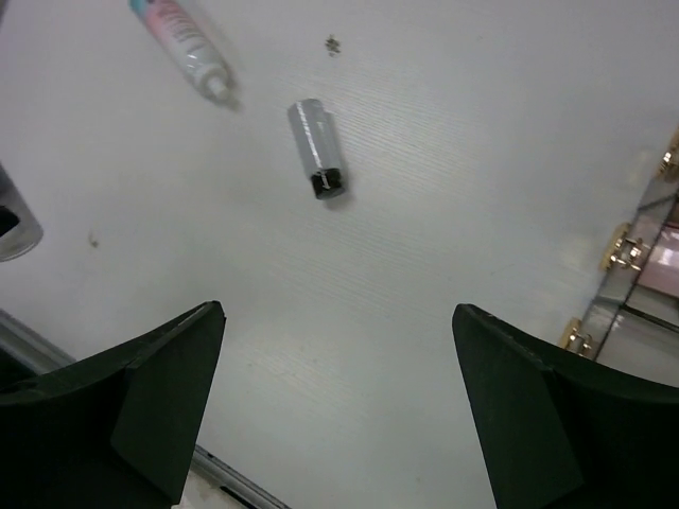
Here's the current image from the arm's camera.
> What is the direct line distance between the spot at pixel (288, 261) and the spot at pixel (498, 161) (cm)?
~22 cm
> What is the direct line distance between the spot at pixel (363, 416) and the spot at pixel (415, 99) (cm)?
~30 cm
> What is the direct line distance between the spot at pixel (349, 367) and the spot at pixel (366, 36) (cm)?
~32 cm
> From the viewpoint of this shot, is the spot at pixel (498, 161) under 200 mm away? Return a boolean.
false
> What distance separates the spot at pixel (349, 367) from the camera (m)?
~0.40 m
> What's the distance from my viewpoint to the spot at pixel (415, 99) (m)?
~0.39 m
